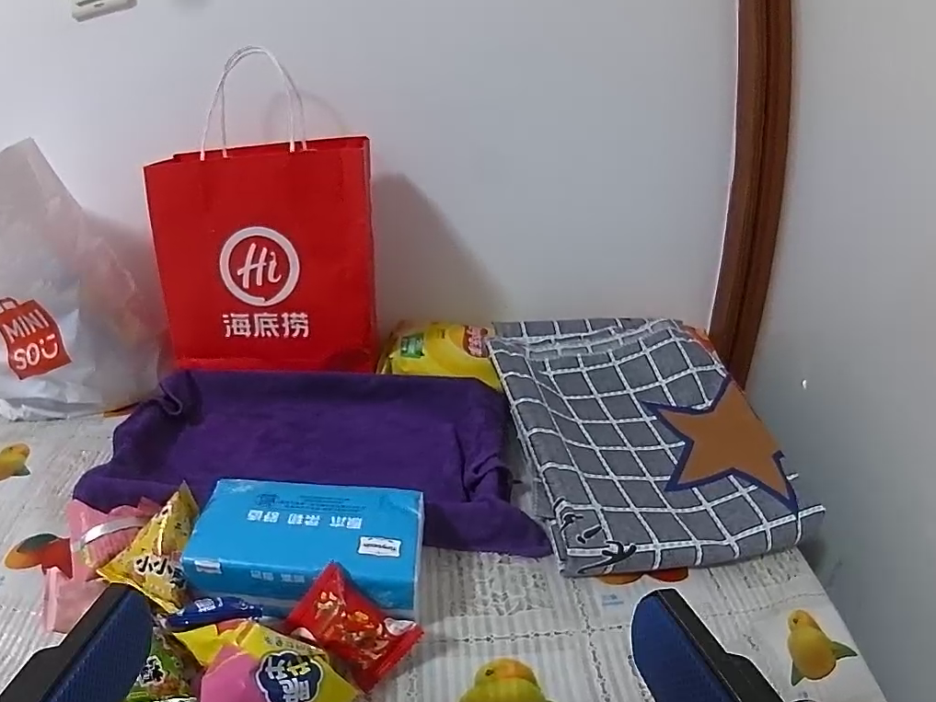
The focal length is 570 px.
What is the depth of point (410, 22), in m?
0.52
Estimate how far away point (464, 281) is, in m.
0.68
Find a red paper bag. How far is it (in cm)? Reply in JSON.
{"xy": [266, 259], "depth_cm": 54.5}
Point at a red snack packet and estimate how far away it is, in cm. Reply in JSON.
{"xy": [337, 616], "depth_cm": 32.4}
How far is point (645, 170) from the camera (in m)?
0.60
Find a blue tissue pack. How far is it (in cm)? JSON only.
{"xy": [260, 542], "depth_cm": 35.8}
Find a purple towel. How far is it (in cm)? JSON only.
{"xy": [337, 430], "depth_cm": 56.7}
